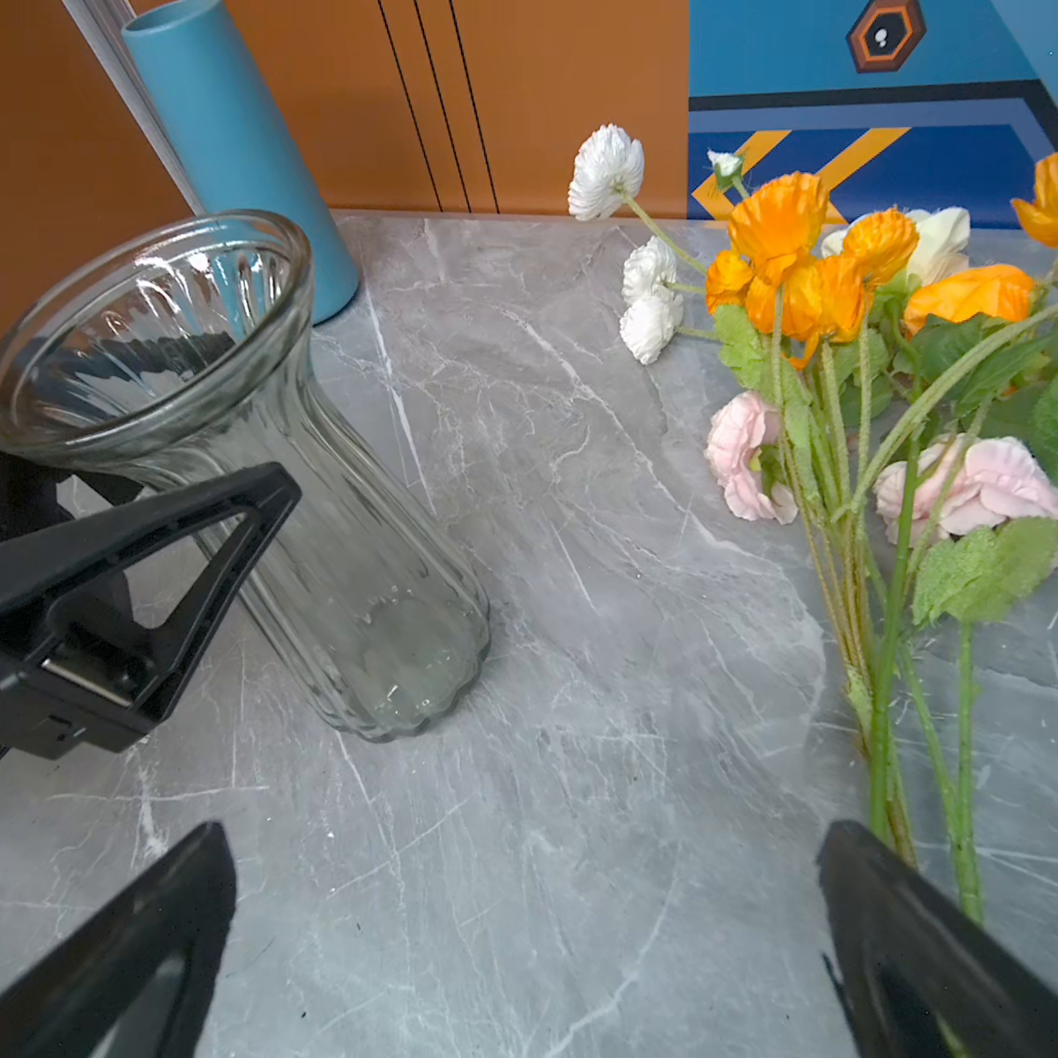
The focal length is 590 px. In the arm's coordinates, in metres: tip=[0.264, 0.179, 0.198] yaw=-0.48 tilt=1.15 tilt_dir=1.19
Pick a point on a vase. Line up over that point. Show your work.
Vase: pixel (184, 394)
Where the gripper would land: (622, 947)
Offset right in the image ≈ -0.080 m
Offset up in the image ≈ 0.097 m
Image right, in the arm's axes = (cos(yaw), sin(yaw)) = (cos(-0.48), sin(-0.48)) = (0.887, -0.462)
Image up, in the arm's axes = (-sin(yaw), cos(yaw)) = (0.462, 0.887)
Move = offset right × image right + offset up × image up = -0.080 × (0.887, -0.462) + 0.097 × (0.462, 0.887) = (-0.026, 0.123) m
New position = tip + move = (0.264, 0.179) + (-0.026, 0.123) = (0.238, 0.302) m
Distance to move = √((-0.026)² + 0.123²) = 0.126 m
Lined up already (within 0.02 m)? 0.126 ≥ 0.02, so no
